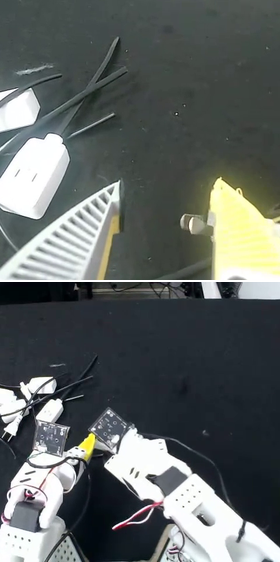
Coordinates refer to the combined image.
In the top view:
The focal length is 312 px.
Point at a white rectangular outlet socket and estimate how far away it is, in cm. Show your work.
Location: (30, 176)
Edge pixels: (12, 213), (54, 133)
Size in pixels = √((54 − 12)² + (213 − 133)²) = 90 px
Real size ≈ 5.7 cm
Depth = focal length × real size / size in pixels = 312 × 5.7 / 90 = 19.8 cm
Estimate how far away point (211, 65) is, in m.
0.277
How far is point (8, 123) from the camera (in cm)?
22.1
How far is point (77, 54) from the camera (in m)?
0.291
